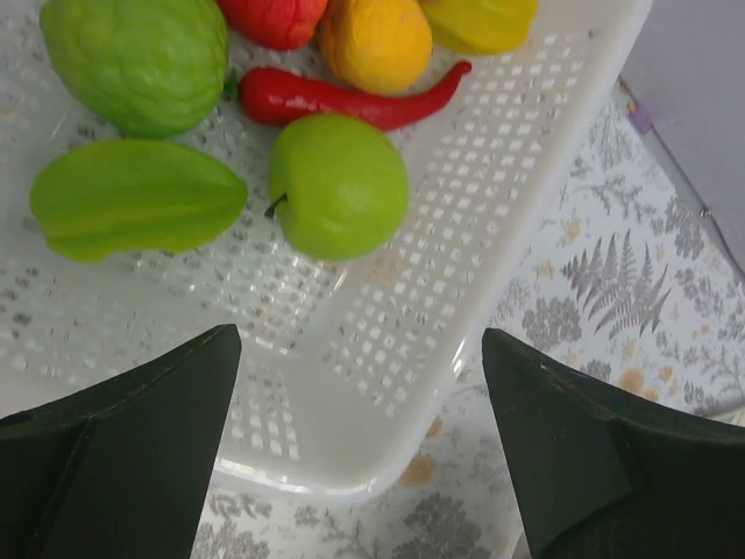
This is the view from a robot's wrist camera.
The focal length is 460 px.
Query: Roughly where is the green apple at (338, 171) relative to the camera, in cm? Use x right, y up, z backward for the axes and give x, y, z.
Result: (-1.2, 5.5, -22.4)
